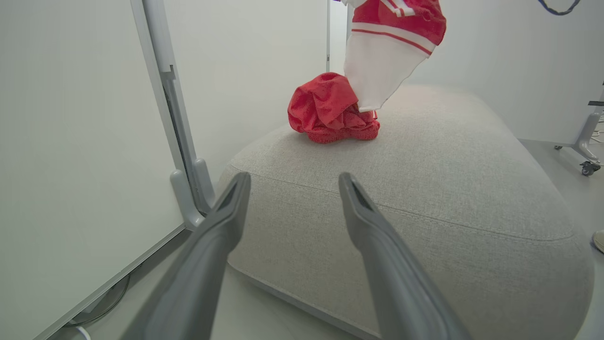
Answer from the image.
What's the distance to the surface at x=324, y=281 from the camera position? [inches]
around 14.3 in

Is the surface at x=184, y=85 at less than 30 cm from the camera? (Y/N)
N

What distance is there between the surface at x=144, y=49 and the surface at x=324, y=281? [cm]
around 60.2 cm

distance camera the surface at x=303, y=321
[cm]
around 49.7 cm

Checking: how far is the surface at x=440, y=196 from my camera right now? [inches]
around 11.3 in

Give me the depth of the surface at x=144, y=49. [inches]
around 19.9 in

